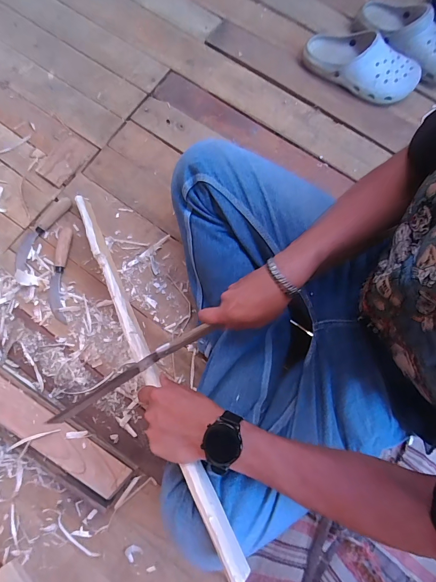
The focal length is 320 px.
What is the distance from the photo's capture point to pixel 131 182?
740 millimetres

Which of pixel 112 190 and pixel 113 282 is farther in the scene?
pixel 112 190

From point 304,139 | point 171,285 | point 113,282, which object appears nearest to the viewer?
point 113,282

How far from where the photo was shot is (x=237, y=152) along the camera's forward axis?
52.9 cm

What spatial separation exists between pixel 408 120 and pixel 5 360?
3.525ft

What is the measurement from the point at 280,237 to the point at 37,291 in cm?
51.4

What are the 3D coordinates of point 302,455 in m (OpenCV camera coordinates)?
(0.092, 0.179, 0.354)

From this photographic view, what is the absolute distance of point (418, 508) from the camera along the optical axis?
312 millimetres

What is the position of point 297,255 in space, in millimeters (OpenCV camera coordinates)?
(102, -46, 418)

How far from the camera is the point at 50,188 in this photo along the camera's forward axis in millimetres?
740

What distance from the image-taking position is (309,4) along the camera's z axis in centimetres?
88.8

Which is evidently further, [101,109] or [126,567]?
[101,109]

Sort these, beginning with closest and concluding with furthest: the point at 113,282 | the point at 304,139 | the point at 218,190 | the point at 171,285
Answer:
the point at 218,190 → the point at 113,282 → the point at 171,285 → the point at 304,139

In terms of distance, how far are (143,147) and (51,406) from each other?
592 millimetres

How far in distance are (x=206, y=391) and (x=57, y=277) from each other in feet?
1.40

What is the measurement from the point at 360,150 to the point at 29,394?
0.89 meters

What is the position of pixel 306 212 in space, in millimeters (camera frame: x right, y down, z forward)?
(142, -126, 524)

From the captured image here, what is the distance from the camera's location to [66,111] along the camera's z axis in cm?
76.9

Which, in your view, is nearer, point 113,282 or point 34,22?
point 113,282

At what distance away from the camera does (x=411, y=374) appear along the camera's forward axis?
389mm

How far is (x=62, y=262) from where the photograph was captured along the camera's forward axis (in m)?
0.69

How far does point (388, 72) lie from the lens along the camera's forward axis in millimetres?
756

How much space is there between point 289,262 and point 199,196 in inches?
7.60
